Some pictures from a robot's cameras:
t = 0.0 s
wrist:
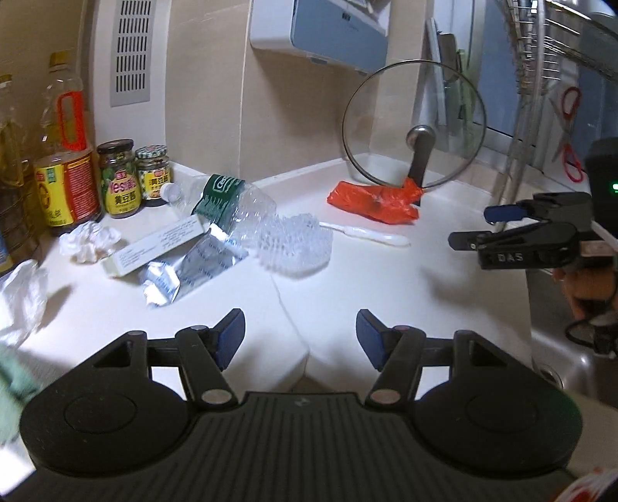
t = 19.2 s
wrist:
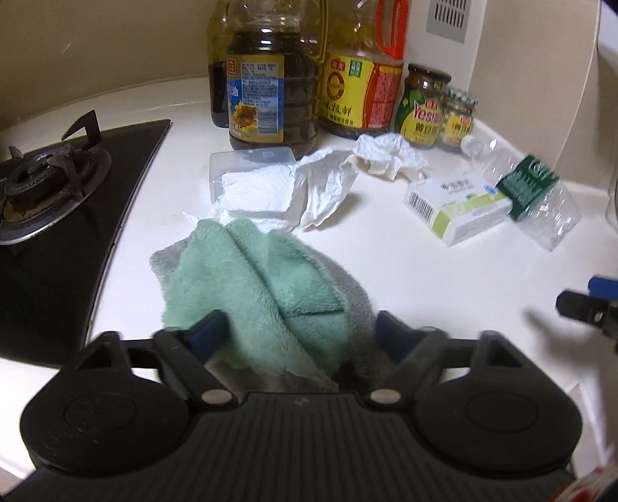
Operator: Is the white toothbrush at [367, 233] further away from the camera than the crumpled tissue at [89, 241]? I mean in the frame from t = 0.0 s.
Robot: yes
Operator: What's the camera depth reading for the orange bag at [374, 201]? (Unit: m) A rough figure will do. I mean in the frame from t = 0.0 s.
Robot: Roughly 0.47m from the viewpoint.
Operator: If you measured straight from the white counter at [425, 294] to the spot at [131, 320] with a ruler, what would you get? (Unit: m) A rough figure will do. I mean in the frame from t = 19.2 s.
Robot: roughly 0.22m
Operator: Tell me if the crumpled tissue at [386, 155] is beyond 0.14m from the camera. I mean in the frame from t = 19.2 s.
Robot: yes
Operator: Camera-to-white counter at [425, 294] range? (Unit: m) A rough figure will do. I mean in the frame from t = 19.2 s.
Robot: Maybe 0.21m.
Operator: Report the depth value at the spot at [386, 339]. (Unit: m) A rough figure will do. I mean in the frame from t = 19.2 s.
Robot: 0.12m or so.
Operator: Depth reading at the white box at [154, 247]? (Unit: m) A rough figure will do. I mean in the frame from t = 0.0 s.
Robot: Looks like 0.28m.
